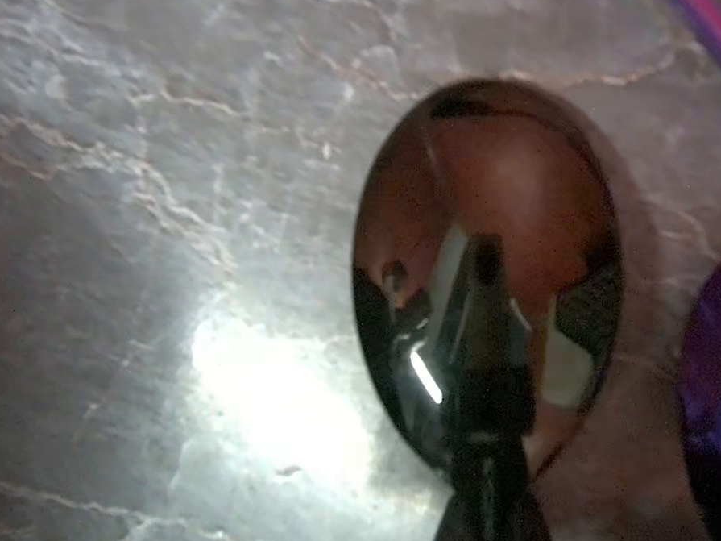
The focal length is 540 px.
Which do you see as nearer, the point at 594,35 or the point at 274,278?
the point at 594,35

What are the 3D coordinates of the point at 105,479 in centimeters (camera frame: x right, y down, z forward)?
(-4.4, 3.5, 11.6)

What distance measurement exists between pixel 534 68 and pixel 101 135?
0.069m

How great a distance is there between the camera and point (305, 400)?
101 mm

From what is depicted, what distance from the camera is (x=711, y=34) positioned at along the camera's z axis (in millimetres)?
66

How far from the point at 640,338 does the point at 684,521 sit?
0.111 ft

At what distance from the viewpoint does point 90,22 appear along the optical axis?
0.091 metres

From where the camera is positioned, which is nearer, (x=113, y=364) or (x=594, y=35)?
(x=594, y=35)

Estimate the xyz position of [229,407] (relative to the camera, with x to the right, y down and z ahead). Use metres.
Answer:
(-0.021, 0.022, 0.105)

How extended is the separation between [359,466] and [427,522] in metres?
0.016

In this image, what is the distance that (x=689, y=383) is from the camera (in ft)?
0.239

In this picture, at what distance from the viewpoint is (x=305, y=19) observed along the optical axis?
82 millimetres

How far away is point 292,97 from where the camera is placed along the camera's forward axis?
8.6cm

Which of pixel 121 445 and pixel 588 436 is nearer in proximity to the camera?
pixel 588 436

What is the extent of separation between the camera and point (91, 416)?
0.371 ft

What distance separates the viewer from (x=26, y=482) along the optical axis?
121 mm

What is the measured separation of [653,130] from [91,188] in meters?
0.090

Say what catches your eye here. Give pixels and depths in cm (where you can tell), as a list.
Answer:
- dark spoon (487,198)
- worktop (60,81): 9.5 cm
